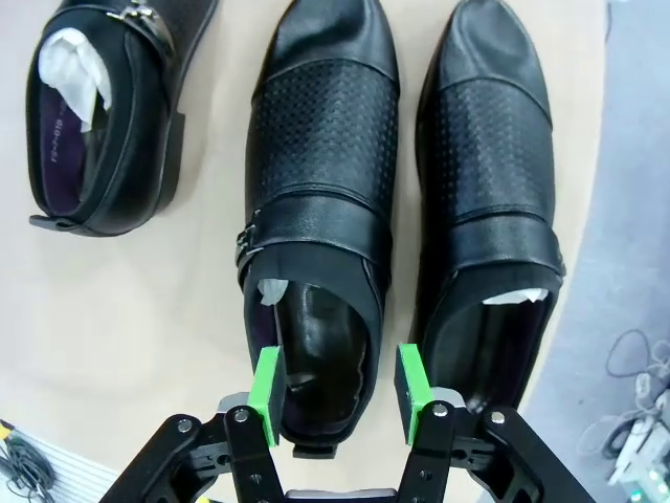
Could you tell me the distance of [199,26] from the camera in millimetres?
193

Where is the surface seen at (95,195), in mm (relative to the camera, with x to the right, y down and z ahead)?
(-121, -33, 165)

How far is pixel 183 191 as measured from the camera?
24.6 centimetres

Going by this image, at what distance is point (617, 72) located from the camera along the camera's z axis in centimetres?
93.9

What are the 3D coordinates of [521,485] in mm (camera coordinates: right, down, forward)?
(49, 59, 79)

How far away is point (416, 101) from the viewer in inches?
8.71

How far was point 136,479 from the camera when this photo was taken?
0.243 ft

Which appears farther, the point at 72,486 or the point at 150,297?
the point at 72,486

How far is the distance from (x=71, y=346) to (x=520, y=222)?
37.3 centimetres

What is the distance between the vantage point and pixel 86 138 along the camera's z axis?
19.4cm

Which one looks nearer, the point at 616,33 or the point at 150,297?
the point at 150,297

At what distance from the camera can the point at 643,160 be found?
1029mm

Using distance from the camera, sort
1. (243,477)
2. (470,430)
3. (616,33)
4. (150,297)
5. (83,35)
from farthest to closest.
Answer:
(616,33)
(150,297)
(83,35)
(470,430)
(243,477)

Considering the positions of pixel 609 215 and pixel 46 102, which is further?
pixel 609 215

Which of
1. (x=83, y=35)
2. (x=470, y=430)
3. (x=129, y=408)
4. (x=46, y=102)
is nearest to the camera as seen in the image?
(x=470, y=430)

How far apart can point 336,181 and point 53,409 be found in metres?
0.411

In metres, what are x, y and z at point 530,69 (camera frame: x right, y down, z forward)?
(0.114, -0.111, 0.182)

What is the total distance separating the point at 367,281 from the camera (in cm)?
16.4

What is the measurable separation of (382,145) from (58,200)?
17.3cm

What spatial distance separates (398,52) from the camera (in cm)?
21.3

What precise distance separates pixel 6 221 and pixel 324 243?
0.321 metres

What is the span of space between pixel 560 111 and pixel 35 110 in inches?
13.03

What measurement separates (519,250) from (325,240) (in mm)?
85
